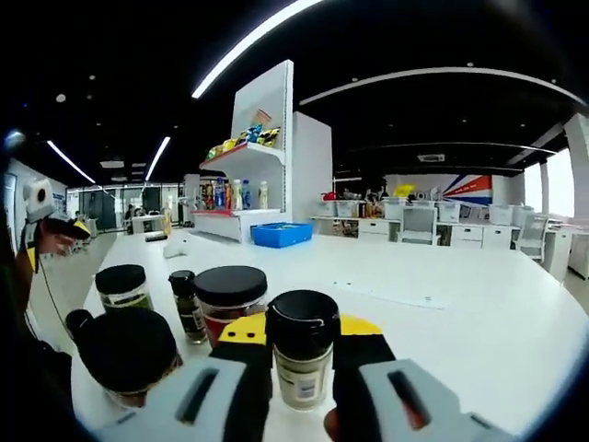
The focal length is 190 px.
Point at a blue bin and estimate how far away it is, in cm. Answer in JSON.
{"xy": [282, 234], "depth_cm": 88.0}
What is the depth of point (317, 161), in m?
3.372
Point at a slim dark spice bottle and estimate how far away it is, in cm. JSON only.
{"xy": [188, 304], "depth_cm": 21.5}
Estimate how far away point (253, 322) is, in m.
0.093
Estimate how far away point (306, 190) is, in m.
3.169
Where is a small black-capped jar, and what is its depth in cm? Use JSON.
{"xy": [303, 359], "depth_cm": 8.6}
